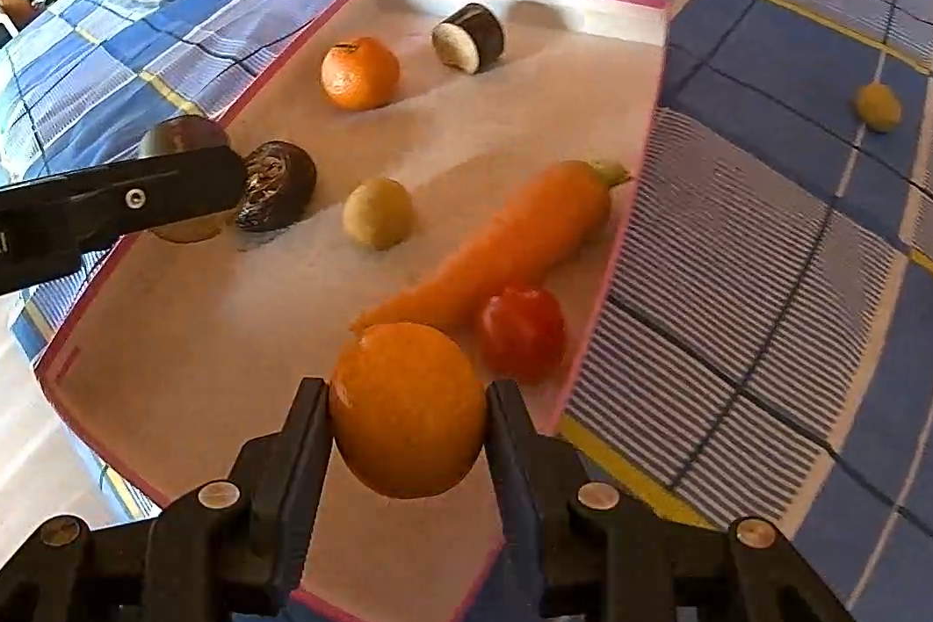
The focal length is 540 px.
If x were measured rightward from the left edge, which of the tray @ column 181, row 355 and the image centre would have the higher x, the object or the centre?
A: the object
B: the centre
B
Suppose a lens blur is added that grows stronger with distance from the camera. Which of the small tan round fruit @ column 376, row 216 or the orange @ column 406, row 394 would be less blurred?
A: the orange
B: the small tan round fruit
A
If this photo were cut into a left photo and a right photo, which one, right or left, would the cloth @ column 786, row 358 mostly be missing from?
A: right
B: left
B
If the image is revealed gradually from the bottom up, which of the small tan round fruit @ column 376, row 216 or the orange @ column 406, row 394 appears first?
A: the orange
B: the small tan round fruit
A
